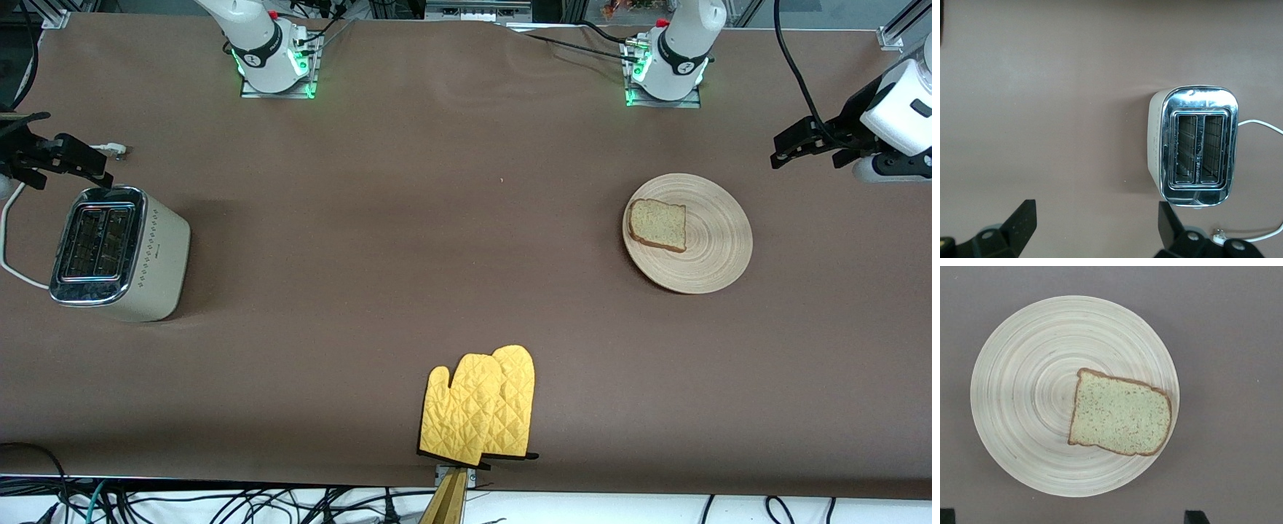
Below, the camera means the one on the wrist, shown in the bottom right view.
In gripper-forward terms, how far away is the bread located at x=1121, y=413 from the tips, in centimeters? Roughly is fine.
38cm
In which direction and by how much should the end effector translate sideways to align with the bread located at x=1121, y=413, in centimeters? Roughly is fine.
5cm right
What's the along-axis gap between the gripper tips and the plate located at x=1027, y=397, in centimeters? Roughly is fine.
41cm
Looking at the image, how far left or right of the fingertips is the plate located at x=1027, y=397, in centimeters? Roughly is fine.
9cm left
